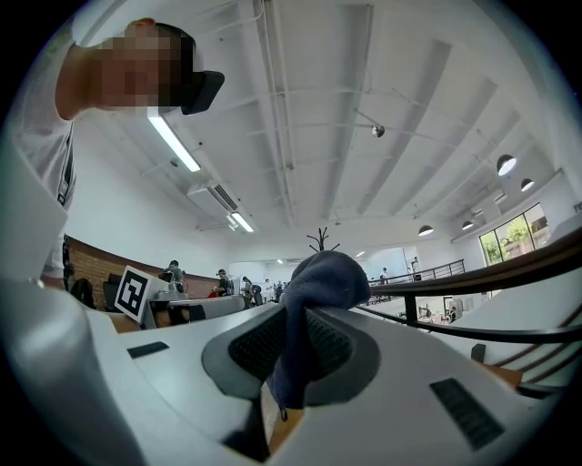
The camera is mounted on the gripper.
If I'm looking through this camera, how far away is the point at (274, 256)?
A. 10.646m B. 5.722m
B
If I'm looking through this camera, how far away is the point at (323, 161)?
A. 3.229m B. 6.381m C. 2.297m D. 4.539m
A
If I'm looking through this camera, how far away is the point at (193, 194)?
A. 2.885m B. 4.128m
A
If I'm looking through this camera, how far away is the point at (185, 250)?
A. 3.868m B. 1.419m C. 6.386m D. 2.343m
A
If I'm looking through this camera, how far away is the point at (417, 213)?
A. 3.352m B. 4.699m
B
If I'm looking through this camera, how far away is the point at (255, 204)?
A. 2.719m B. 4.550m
B
